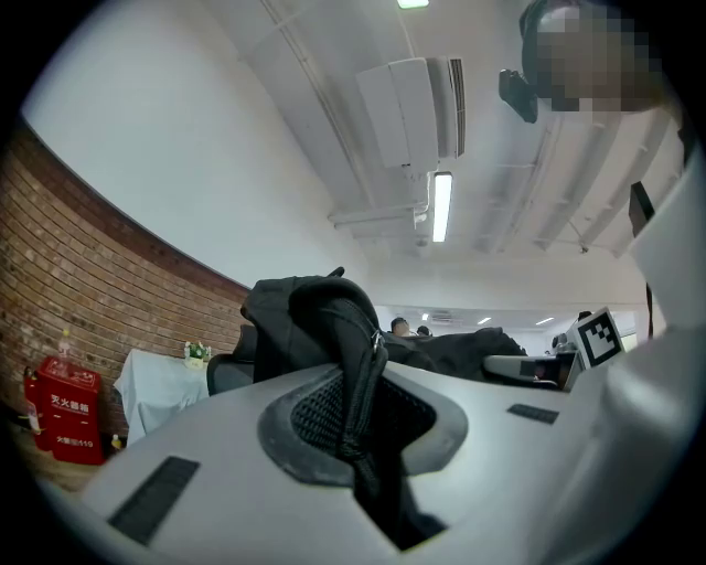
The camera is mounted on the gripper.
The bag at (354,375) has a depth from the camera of nine centimetres.
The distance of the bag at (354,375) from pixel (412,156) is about one hundred sixty-six centimetres.
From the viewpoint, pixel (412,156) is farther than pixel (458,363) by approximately ninety-eight centimetres.
